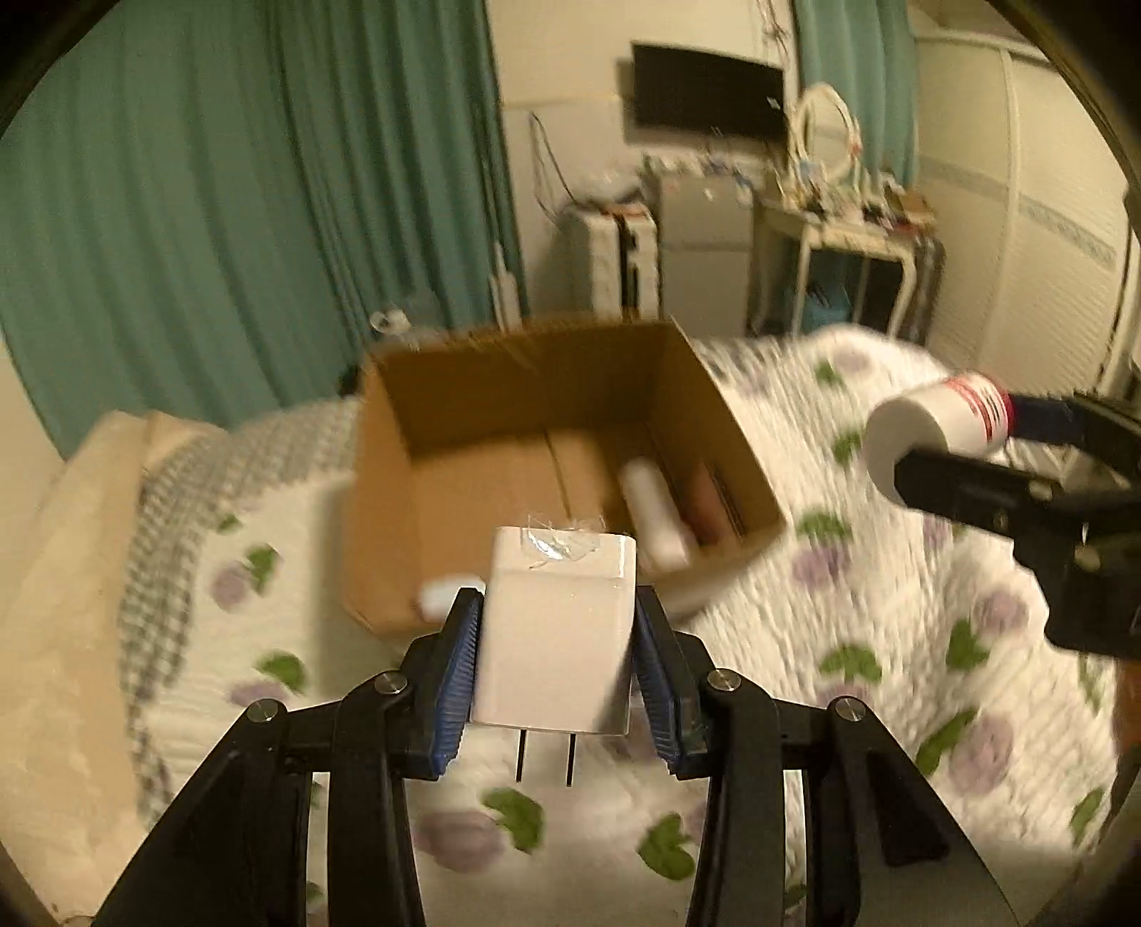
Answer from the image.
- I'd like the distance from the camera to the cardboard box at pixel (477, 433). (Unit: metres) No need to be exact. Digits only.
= 0.35
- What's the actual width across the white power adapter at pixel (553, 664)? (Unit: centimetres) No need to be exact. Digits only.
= 4
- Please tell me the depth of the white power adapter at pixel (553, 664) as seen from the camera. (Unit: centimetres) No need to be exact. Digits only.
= 9
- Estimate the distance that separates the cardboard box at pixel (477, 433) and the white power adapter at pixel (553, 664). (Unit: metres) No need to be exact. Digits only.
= 0.28
